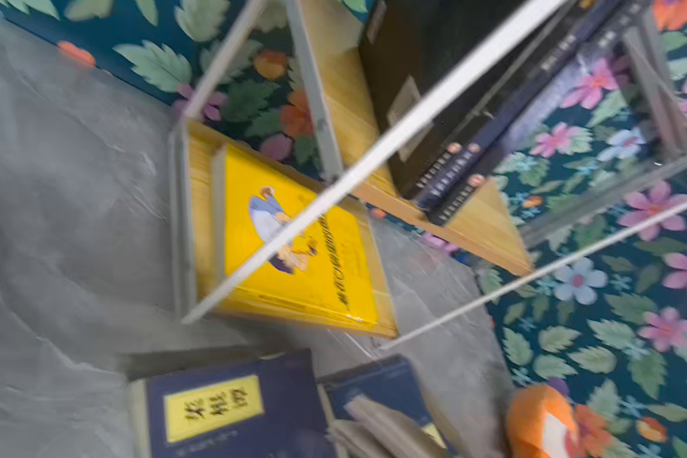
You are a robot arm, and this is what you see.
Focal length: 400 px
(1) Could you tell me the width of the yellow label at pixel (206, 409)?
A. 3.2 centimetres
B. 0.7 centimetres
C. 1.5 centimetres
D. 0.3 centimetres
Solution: A. 3.2 centimetres
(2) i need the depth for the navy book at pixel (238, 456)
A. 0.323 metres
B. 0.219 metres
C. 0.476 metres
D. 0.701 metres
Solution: A. 0.323 metres
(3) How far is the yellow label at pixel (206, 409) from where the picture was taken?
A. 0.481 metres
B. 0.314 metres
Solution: B. 0.314 metres
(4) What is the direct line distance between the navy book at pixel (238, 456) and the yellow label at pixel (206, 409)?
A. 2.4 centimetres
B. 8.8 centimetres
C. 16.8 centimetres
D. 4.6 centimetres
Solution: D. 4.6 centimetres
